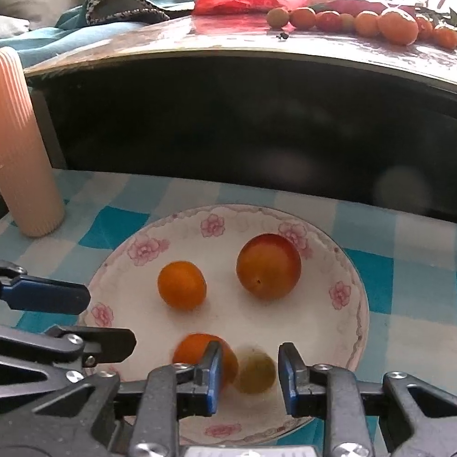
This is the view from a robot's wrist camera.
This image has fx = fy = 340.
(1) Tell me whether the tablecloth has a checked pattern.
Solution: Yes, the tablecloth is checked.
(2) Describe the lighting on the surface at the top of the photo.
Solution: Bright light reflects off the shiny surface there, leaving pale glare.
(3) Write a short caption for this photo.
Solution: Robot gripper over a plate of round fruit
(4) Estimate how far the blue-and-white checked cloth near (423, 283) lies from the ribbed pink cylinder near (13, 145) in the physical scene. Report lengths in cm.
Solution: 35.3 centimeters
